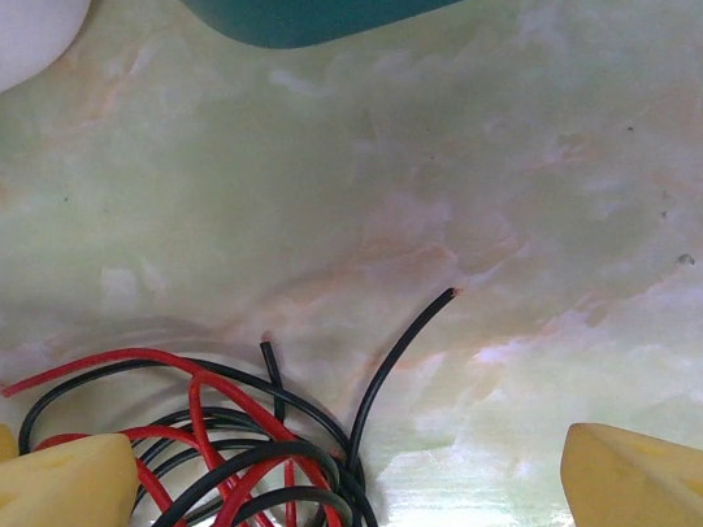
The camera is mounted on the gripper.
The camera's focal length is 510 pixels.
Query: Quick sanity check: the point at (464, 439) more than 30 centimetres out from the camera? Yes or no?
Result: No
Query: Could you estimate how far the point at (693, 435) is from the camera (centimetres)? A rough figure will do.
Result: 15
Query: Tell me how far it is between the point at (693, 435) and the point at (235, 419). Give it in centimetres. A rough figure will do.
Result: 14
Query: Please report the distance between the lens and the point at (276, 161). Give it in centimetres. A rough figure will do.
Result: 16
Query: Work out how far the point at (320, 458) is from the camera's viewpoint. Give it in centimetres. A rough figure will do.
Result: 13
